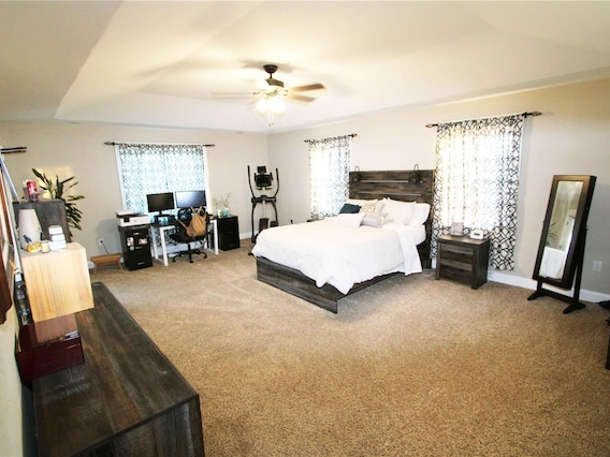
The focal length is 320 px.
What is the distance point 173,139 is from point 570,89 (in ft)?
19.5

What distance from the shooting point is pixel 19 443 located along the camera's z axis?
1033 mm

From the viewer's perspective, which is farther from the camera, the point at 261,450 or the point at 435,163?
the point at 435,163

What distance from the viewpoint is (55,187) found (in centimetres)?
476

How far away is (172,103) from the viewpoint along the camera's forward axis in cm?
503

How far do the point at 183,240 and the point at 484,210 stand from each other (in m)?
4.70

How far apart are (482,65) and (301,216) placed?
14.3ft

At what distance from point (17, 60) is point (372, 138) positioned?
4.39 m

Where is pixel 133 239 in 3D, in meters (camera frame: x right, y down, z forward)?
(-2.74, 0.18, 5.17)

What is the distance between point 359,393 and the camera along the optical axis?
2247 millimetres

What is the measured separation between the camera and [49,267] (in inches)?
53.3

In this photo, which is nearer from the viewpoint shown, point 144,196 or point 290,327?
point 290,327

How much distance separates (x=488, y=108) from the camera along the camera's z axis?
3.98 metres

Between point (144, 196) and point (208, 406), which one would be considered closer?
point (208, 406)

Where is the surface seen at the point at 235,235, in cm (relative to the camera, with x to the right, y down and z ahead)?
(-138, 14, 641)

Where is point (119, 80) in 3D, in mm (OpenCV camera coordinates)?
(-1735, -1384, 3027)

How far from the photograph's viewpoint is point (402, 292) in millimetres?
3963

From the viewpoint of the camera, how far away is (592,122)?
3298mm

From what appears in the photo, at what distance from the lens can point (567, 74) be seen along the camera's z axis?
308 centimetres

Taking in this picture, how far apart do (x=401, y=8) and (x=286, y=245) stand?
2569mm

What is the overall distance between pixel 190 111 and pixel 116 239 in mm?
2558

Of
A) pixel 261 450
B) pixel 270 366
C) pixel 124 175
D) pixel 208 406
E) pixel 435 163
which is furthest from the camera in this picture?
pixel 124 175

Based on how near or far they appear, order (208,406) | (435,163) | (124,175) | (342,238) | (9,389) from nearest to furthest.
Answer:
(9,389) < (208,406) < (342,238) < (435,163) < (124,175)
